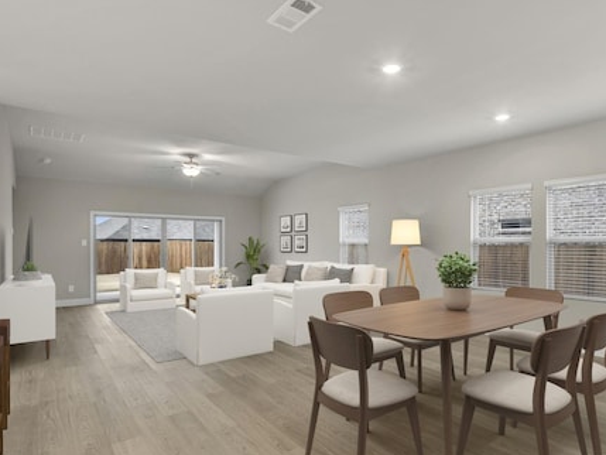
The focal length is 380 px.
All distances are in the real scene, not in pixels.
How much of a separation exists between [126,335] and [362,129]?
3.88 metres

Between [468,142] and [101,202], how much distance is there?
7071 millimetres

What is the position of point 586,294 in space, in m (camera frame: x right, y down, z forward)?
(3.00, 0.71, 3.74)

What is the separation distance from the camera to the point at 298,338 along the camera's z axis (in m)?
4.40

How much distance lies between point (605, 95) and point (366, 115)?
205cm

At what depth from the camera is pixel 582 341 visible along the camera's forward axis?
180cm

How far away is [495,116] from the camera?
3711mm

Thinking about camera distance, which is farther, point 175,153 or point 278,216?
point 278,216

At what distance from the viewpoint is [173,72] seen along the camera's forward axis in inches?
118

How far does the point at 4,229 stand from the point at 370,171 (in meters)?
5.03

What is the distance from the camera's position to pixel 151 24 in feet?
7.79

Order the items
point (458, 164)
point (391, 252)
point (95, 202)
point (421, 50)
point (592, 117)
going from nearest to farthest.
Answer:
1. point (421, 50)
2. point (592, 117)
3. point (458, 164)
4. point (391, 252)
5. point (95, 202)

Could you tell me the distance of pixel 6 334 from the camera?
2448 millimetres

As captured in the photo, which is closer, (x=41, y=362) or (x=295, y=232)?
(x=41, y=362)

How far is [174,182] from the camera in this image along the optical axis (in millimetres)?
8499

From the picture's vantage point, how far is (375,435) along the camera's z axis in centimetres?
225

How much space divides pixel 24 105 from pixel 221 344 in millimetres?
2767

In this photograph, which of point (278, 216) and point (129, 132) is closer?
point (129, 132)

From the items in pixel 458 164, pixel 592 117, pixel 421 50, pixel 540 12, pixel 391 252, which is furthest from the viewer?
pixel 391 252

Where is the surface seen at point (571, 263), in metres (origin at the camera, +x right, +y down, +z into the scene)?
(2.91, 0.39, 3.88)

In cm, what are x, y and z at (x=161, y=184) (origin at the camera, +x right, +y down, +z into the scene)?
(-294, -88, 855)

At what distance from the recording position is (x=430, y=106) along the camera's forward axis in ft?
11.6

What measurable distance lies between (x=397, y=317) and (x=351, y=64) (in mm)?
1772
